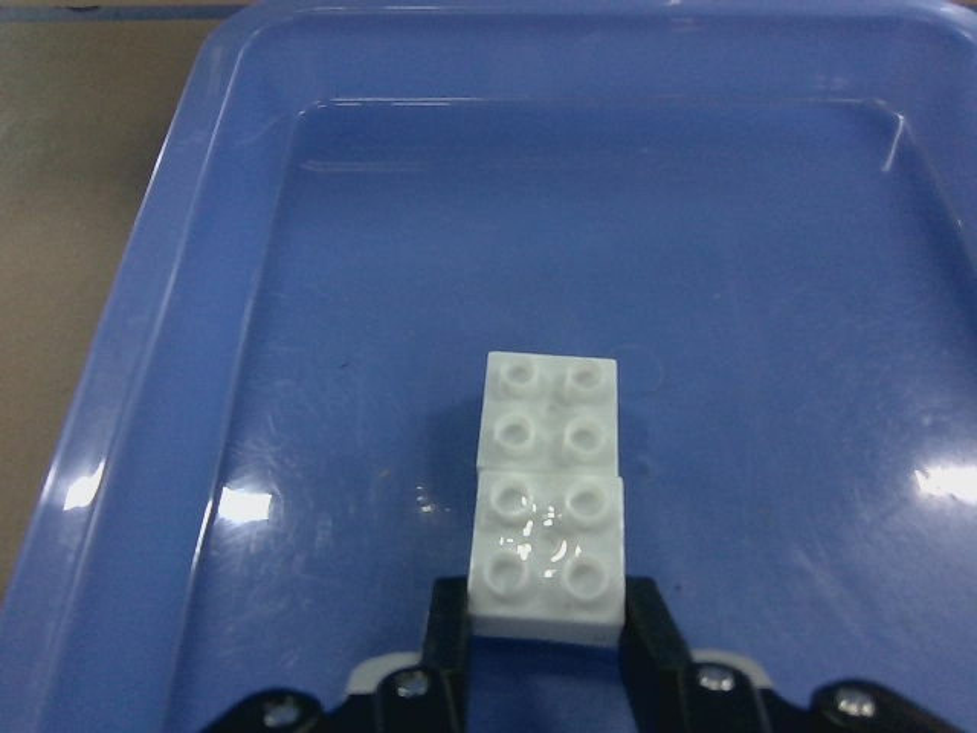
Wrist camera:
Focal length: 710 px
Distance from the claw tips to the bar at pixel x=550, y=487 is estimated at 0.033 meters.
